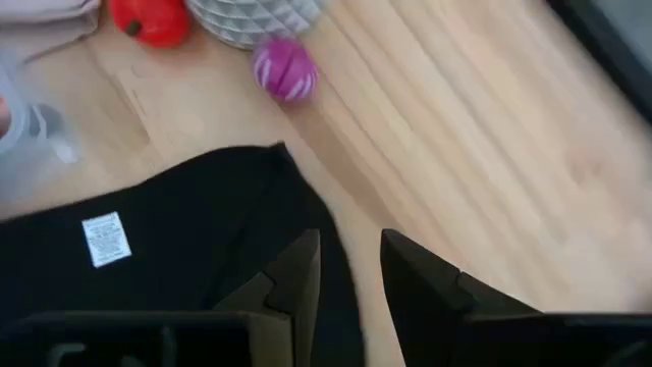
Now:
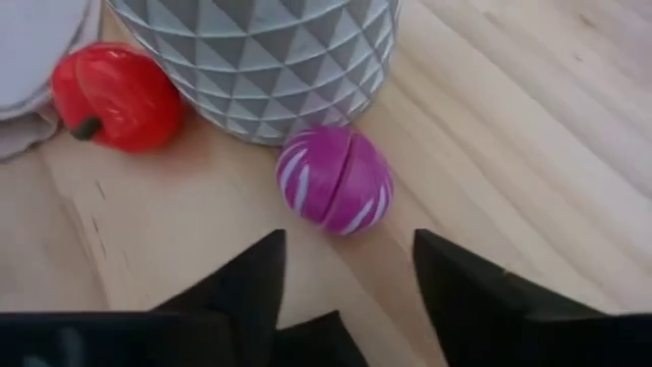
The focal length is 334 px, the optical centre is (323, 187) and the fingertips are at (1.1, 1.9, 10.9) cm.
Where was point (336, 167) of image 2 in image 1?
[285, 62]
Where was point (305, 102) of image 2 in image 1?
[269, 23]
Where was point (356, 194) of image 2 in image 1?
[294, 76]
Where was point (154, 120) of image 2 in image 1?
[174, 27]
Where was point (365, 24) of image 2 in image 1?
out of view
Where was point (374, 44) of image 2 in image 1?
out of view
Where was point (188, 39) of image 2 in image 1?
out of view
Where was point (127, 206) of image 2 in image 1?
[155, 83]
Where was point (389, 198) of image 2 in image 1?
[313, 81]
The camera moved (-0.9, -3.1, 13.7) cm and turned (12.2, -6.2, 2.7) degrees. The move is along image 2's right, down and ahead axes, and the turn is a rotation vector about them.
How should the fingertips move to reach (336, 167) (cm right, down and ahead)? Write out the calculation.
Same point in image 1: (285, 62)
Lens distortion: small
Corrected for the turn = (285, 62) rotated by (-12.2, 6.2, -2.7) degrees = (319, 140)
Shift in y = 140 - 167 = -27 px
Pixels from centre = 140 - 187 = -47 px
Depth = (focal length * move down - pixels from centre * move ahead) / shift = (334 * (-3.1) - (-47) * 13.7) / (-27) = (-1035.4 - (-643.9)) / (-27) = -391.5 / (-27) = 14.5 cm
Right of the camera = (x - centre x) * depth / focal length = (336 - 323) * 14.5 / 334 = 0.6 cm
Down from the camera = (y - centre y) * depth / focal length = (167 - 187) * 14.5 / 334 = -0.9 cm
Offset = (right, down, depth) - fingertips = (0.6, -0.9, 14.5) - (1.1, 1.9, 10.9) = (-0.5, -2.8, 3.6) cm
Between the fingers? no
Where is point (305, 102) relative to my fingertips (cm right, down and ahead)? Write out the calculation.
Same point in image 1: (269, 23)
Lens distortion: small
Corrected for the turn = (269, 23) rotated by (-12.2, 6.2, -2.7) degrees = (303, 107)
Shift in y = 107 - 102 = 5 px, too small to triangulate
Depth by eye: about 14.9 cm
Right of the camera = (x - centre x) * depth / focal length = (305 - 323) * 14.9 / 334 = -0.8 cm
Down from the camera = (y - centre y) * depth / focal length = (102 - 187) * 14.9 / 334 = -3.8 cm
Offset = (right, down, depth) - fingertips = (-0.8, -3.8, 14.9) - (1.1, 1.9, 10.9) = (-1.9, -5.7, 4.0) cm
Between the fingers? no
